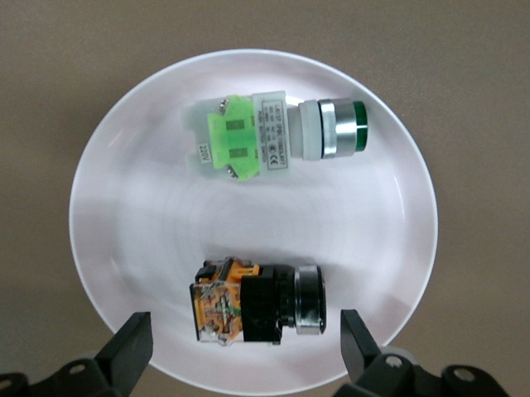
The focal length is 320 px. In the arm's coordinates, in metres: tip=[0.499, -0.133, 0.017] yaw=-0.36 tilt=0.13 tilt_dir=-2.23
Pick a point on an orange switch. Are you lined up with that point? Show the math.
Orange switch: at (257, 302)
Where the gripper would land: (245, 316)
Offset right in the picture ≈ 0.007 m
Offset up in the picture ≈ 0.011 m
Picture right, in the arm's axes = (cos(yaw), sin(yaw)) = (cos(-0.36), sin(-0.36)) = (0.936, -0.352)
Picture up, in the arm's axes = (-sin(yaw), cos(yaw)) = (0.352, 0.936)
Move = offset right × picture right + offset up × picture up = 0.007 × (0.936, -0.352) + 0.011 × (0.352, 0.936) = (0.010, 0.008) m
New position = tip + move = (0.499, -0.133) + (0.010, 0.008) = (0.509, -0.125) m
Distance to move = √(0.010² + 0.008²) = 0.013 m
Lined up (within 0.02 m)? 0.013 < 0.02, so yes
